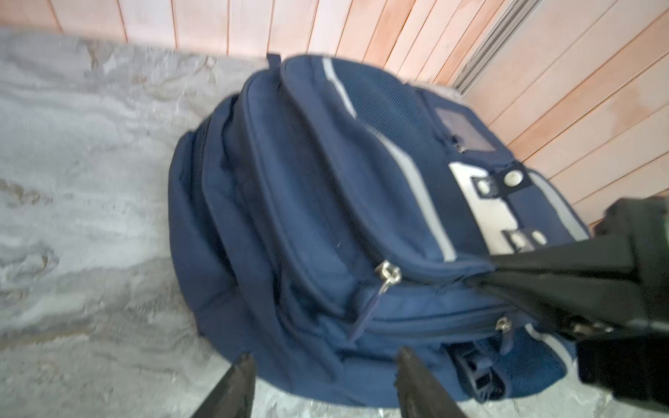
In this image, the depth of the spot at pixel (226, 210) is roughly 18 centimeters.
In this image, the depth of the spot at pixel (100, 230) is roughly 21 centimeters.
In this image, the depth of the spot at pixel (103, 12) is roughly 34 centimeters.
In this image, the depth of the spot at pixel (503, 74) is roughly 67 centimeters.
